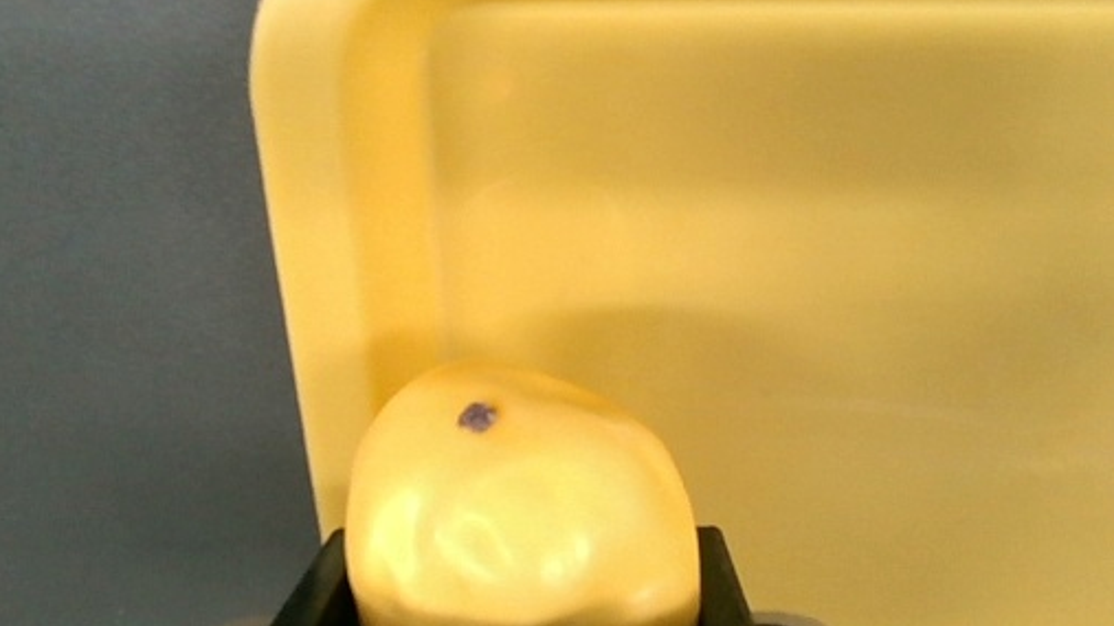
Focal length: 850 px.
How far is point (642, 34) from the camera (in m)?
0.163
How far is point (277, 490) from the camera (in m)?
0.207
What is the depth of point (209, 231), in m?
0.181
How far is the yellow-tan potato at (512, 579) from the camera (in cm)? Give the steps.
Physical size ≈ 5.2 cm
Edges: (353, 586), (700, 572)
Size in the image = √((700 - 353)² + (586 - 572)²) = 347 px
Distance = focal length · physical size / size in the image = 850 · 5.2 / 347 = 12.7 cm
